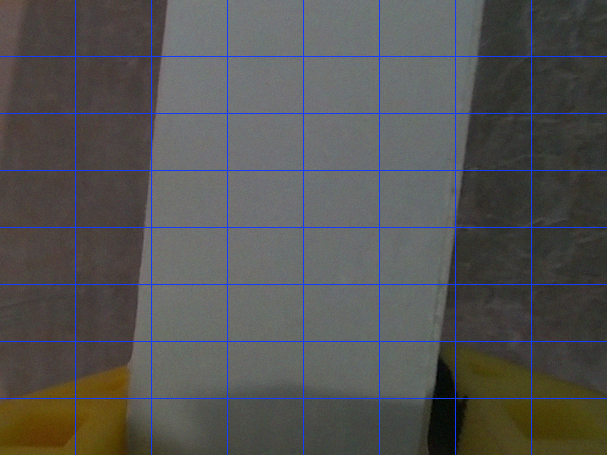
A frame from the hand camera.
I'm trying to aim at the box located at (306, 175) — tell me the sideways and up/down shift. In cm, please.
right by 0.1; up by 4.6
